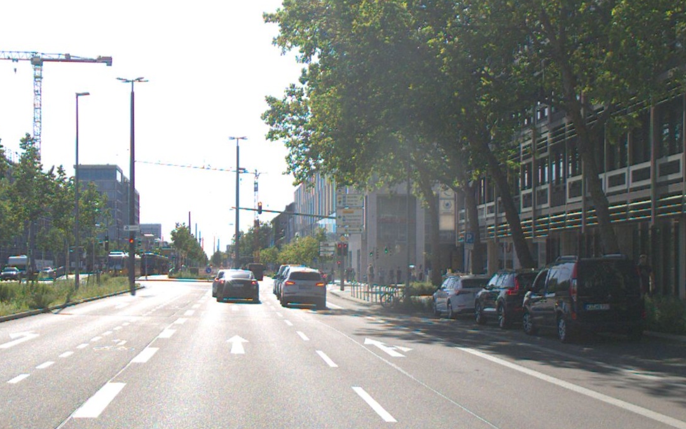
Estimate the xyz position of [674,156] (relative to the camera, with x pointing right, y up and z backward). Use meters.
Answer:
(11.99, 1.99, -38.68)

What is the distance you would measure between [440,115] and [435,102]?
1.60ft

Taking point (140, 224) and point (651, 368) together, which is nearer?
point (651, 368)

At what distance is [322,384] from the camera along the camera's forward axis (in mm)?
13321

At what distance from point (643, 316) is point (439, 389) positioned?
36.8 feet

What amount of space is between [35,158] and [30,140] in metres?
0.67

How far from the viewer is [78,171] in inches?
1753

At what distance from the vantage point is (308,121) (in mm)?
45416

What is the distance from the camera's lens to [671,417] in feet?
35.9

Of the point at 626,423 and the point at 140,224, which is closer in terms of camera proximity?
the point at 626,423

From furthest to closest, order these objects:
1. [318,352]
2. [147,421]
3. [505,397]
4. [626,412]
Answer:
1. [318,352]
2. [505,397]
3. [626,412]
4. [147,421]

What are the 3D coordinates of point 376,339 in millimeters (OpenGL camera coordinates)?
(703, -2502, -21570)

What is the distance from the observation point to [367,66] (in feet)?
107

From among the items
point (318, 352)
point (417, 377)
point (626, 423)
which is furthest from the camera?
point (318, 352)

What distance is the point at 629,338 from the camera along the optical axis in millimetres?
22905

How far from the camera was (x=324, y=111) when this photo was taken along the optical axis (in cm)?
4509

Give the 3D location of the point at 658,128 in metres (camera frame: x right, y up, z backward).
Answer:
(11.90, 3.09, -40.35)

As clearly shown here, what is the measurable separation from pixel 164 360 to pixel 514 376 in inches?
210

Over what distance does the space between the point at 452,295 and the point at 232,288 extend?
567 inches

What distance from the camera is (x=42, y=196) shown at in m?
38.5

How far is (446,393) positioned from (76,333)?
10884 mm

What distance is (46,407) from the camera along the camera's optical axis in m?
10.4

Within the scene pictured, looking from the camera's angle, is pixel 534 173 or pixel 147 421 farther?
pixel 534 173
